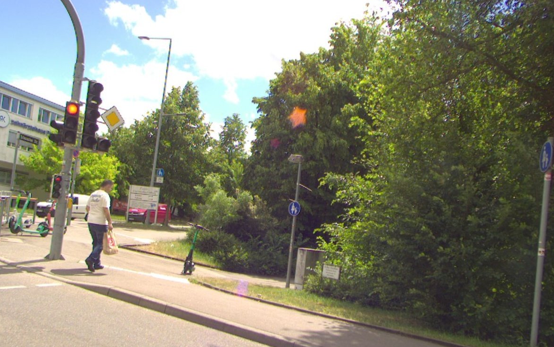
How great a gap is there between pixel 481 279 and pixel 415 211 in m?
1.59

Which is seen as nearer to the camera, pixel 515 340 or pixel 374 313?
pixel 515 340

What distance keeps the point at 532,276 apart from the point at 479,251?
102 centimetres

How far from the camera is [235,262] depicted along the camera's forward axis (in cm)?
1853

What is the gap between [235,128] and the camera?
118 ft

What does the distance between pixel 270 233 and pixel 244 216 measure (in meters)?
1.39

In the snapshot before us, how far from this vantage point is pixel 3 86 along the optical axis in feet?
134

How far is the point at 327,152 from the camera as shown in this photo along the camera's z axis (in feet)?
73.6

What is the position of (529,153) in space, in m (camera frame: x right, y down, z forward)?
(3.91, -0.28, 7.51)

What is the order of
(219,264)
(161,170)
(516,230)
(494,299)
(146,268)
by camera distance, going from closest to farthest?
(516,230) < (494,299) < (146,268) < (219,264) < (161,170)

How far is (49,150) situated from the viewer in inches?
1705

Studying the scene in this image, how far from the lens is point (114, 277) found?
27.2ft

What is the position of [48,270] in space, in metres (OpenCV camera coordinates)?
(-4.10, 1.67, 8.04)

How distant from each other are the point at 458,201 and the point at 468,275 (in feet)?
4.37

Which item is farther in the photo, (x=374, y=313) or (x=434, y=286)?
(x=374, y=313)

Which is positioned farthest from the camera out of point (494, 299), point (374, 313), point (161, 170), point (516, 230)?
point (161, 170)

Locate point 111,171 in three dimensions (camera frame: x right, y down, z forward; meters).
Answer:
(-16.13, -0.21, 44.83)

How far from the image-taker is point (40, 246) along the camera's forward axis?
439 inches

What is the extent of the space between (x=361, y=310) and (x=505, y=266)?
2.87m

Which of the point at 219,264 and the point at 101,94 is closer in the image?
the point at 101,94

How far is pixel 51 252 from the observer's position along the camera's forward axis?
10.3m

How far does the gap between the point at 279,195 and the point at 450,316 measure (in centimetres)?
1688

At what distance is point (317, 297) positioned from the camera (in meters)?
11.3
